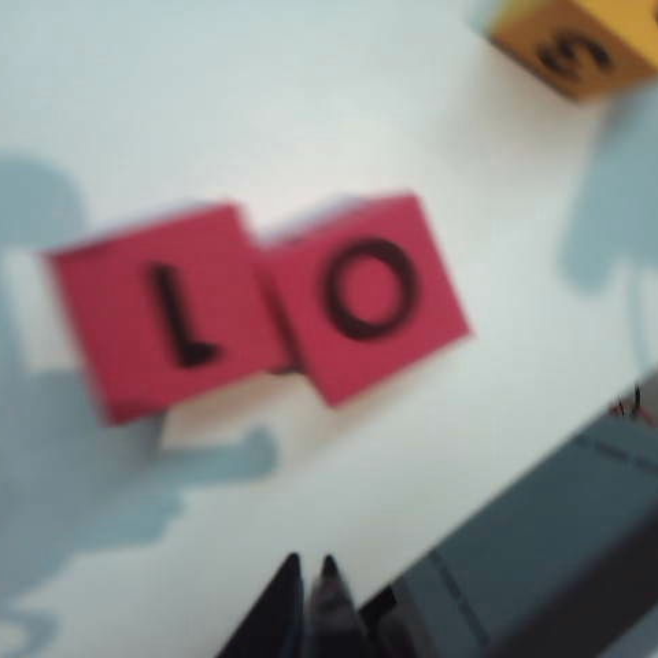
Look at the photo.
[request] In the camera image, which way should you not move to go from the H-topped yellow block at pixel (x=586, y=47) toward the red block at pixel (x=172, y=318), left or right? Format: JSON
[reply] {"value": "right"}
[request] If a pointer landed on the red block at pixel (x=172, y=318) when it was meant for the H-topped yellow block at pixel (x=586, y=47), which direction would correct it, right or left? Format: JSON
[reply] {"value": "right"}
